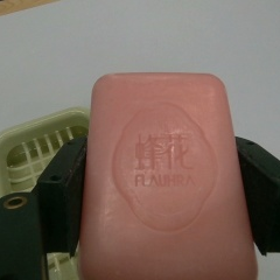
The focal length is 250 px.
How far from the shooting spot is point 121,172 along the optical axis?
0.079m

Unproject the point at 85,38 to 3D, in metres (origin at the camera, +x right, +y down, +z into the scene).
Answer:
(-0.063, -0.119, 0.292)

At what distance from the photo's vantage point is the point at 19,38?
28.8 cm

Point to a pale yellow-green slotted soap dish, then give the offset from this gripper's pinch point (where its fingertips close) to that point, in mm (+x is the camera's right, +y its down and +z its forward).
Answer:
(32,154), offset (-89, 4, 79)

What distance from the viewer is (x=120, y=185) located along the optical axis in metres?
0.077

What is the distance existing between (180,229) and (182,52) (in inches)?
9.69

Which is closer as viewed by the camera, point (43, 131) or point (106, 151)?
point (106, 151)

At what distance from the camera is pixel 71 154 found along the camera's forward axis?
8.4 cm

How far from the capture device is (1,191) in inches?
6.41

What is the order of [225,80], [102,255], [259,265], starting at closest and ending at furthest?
[102,255] → [259,265] → [225,80]

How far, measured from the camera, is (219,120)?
0.286ft

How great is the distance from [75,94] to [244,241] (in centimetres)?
21.1

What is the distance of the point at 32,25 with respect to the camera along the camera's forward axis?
303mm

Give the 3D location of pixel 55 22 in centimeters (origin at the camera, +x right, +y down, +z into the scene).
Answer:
(-10.4, -14.4, 30.7)

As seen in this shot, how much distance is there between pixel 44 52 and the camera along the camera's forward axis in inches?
10.90

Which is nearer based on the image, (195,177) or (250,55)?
(195,177)

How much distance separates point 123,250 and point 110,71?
22.1 cm

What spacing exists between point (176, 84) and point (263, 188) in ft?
0.145
